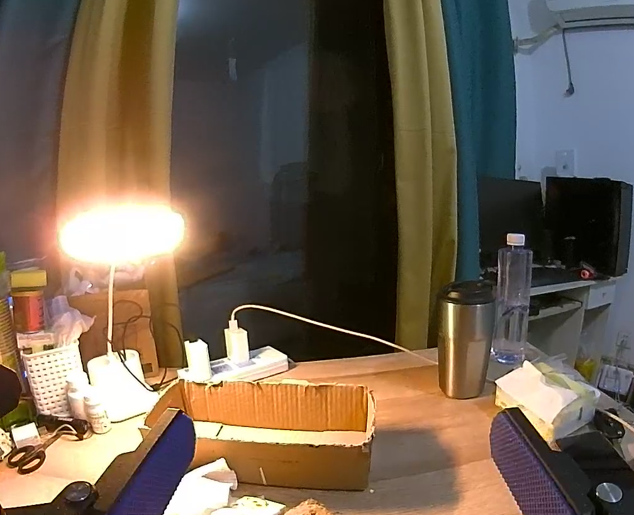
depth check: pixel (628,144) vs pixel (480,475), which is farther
Pixel (628,144) sits farther back.
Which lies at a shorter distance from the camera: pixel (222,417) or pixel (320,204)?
The nearer one is pixel (222,417).
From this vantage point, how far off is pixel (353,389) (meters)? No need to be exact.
Roughly 0.45m from the viewpoint.
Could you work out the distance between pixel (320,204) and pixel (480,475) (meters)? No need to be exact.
About 0.91m, straight-line.
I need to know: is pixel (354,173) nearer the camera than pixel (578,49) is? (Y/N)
Y
